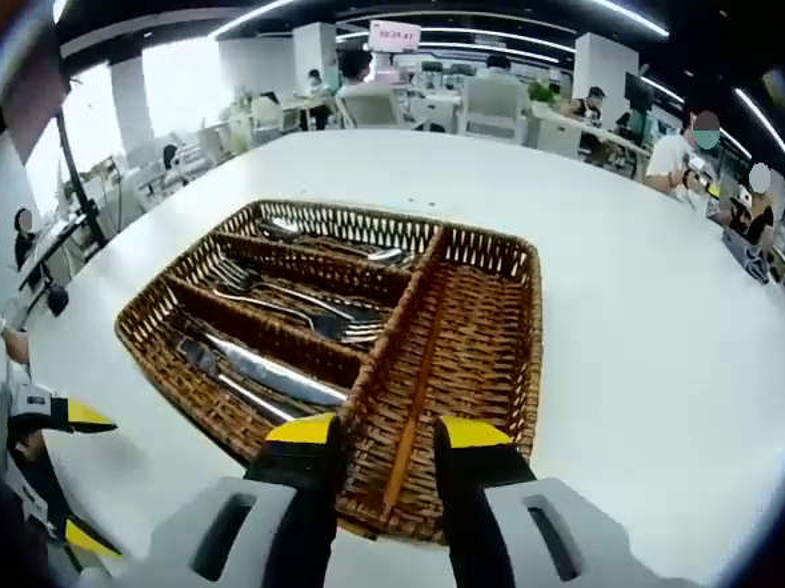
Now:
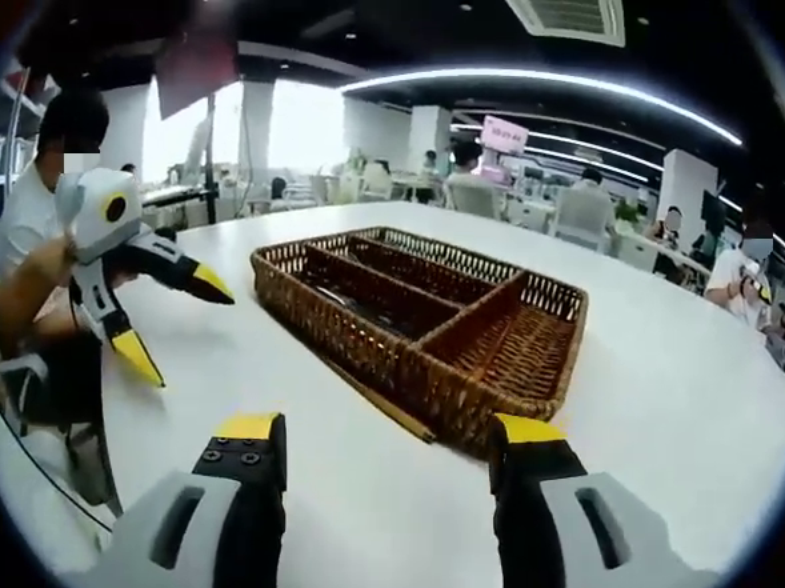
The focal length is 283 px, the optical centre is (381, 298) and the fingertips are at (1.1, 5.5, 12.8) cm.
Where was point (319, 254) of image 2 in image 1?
[184, 288]
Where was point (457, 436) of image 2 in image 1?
[408, 515]
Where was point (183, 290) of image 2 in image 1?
[73, 431]
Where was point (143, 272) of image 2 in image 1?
[41, 429]
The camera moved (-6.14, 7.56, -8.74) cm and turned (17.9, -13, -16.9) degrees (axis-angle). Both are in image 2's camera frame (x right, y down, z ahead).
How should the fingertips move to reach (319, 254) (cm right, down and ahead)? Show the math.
Same point in image 1: (184, 288)
Lens distortion: too large to triangulate
Depth by eye ≈ 35.5 cm
Right of the camera ≈ -8.0 cm
Down from the camera ≈ -5.7 cm
From the fingertips = (right, down, depth) − fingertips = (-8.0, -5.7, 35.5) − (1.1, 5.5, 12.8) = (-9.1, -11.2, 22.7) cm
Between the fingers? no
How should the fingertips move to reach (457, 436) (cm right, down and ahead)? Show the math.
Same point in image 1: (408, 515)
Lens distortion: too large to triangulate
Depth by eye ≈ 15.9 cm
Right of the camera ≈ 4.8 cm
Down from the camera ≈ 8.8 cm
From the fingertips = (right, down, depth) − fingertips = (4.8, 8.8, 15.9) − (1.1, 5.5, 12.8) = (3.7, 3.3, 3.1) cm
Between the fingers? no
